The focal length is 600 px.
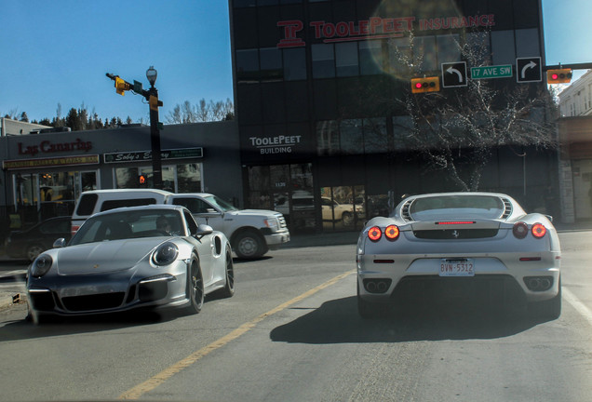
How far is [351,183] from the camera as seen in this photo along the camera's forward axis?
2981 centimetres

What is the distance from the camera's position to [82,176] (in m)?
31.7

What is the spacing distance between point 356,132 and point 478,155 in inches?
233

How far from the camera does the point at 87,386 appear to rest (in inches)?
178

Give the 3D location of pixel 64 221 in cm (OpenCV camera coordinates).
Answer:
(-746, 68, 1936)

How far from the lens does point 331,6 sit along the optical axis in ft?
98.7

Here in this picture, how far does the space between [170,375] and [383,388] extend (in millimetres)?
1671

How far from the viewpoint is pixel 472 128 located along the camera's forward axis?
89.5 feet

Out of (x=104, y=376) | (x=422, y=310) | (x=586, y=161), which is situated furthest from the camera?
(x=586, y=161)

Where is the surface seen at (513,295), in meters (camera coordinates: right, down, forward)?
(2.16, 0.94, 5.97)

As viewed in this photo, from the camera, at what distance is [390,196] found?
28.0m

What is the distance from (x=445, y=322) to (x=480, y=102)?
23.4 meters

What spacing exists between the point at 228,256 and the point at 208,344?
356 cm

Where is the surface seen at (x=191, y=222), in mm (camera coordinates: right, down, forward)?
(-1468, 307, 8414)

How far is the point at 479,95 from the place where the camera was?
1093 inches

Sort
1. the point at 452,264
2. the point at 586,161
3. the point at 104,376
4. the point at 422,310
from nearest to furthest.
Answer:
the point at 104,376 → the point at 452,264 → the point at 422,310 → the point at 586,161

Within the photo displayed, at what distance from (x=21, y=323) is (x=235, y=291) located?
333 centimetres

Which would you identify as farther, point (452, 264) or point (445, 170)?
point (445, 170)

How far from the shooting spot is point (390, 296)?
6164mm

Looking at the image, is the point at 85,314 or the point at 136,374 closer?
the point at 136,374

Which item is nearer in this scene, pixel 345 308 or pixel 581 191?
pixel 345 308

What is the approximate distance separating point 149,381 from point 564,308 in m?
4.97

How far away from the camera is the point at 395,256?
19.8 ft
